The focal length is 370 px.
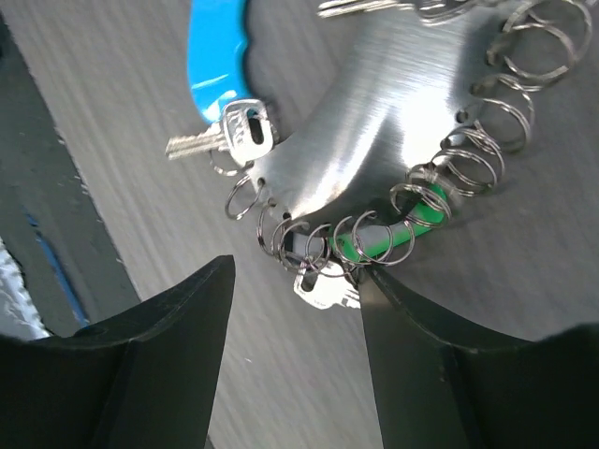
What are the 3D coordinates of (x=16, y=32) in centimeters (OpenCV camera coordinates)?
(-16.2, -10.9, 20.7)

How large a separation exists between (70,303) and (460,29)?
0.27m

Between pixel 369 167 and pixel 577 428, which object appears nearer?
pixel 577 428

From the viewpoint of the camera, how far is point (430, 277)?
0.14 meters

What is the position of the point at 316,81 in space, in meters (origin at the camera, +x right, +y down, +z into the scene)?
(0.006, -0.056, 0.144)

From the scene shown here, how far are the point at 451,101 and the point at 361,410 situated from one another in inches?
5.58

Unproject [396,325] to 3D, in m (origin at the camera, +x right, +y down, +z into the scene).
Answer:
(0.024, 0.025, 0.091)

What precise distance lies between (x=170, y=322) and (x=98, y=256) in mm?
172

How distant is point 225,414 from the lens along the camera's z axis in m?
0.21

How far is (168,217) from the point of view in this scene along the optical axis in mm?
193

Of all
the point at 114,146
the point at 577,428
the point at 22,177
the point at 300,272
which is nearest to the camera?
the point at 577,428

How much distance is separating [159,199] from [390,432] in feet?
0.50

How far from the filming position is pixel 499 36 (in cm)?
11.6

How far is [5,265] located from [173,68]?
215mm

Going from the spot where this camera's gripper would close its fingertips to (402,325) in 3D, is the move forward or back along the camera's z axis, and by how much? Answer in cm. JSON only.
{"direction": "back", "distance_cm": 6.4}

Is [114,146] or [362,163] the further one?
[114,146]

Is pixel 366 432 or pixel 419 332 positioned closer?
pixel 419 332

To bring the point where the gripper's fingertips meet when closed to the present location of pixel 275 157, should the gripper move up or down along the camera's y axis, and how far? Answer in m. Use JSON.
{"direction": "up", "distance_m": 0.046}

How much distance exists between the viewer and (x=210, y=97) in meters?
0.16

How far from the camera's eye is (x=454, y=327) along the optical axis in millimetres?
78

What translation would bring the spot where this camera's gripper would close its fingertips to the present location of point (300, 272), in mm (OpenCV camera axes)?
(3, 3, 6)

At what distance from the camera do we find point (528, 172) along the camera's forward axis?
0.12m

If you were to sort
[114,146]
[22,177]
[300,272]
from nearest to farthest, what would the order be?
[300,272]
[114,146]
[22,177]

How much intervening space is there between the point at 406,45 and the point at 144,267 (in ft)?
0.58

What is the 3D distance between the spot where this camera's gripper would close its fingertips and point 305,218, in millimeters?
21

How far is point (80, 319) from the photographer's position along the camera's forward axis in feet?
0.81

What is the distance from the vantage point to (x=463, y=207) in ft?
0.44
